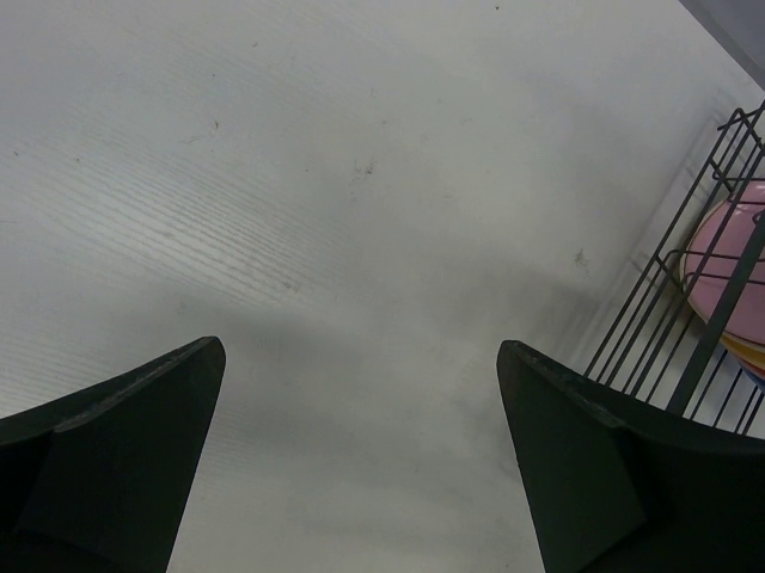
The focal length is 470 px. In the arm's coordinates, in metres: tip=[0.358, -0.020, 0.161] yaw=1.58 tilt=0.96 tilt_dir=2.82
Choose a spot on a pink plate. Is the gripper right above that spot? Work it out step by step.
Pink plate: pixel (747, 319)
Where the gripper would land: (269, 322)
Error right in the picture ≈ 0.354 m
Error up in the picture ≈ -0.002 m
Picture right, in the arm's axes = (cos(yaw), sin(yaw)) = (cos(1.58), sin(1.58)) = (-0.009, 1.000)
Picture up, in the arm's axes = (-sin(yaw), cos(yaw)) = (-1.000, -0.009)
Move = error right × picture right + error up × picture up = 0.354 × (-0.009, 1.000) + (-0.002) × (-1.000, -0.009) = (-0.001, 0.354) m
Target = tip + move = (0.358, -0.020) + (-0.001, 0.354) = (0.357, 0.334) m
Length of the move = √((-0.001)² + 0.354²) = 0.354 m
Lined up (within 0.02 m)? 0.354 ≥ 0.02, so no
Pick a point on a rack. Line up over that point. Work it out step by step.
Rack: pixel (658, 355)
Where the gripper would land: (269, 322)
Error right in the picture ≈ 0.341 m
Error up in the picture ≈ -0.037 m
Picture right, in the arm's axes = (cos(yaw), sin(yaw)) = (cos(1.58), sin(1.58)) = (-0.009, 1.000)
Picture up, in the arm's axes = (-sin(yaw), cos(yaw)) = (-1.000, -0.009)
Move = error right × picture right + error up × picture up = 0.341 × (-0.009, 1.000) + (-0.037) × (-1.000, -0.009) = (0.034, 0.341) m
Target = tip + move = (0.358, -0.020) + (0.034, 0.341) = (0.392, 0.321) m
Length of the move = √(0.034² + 0.341²) = 0.343 m
Already lined up (within 0.02 m)? 0.343 ≥ 0.02, so no
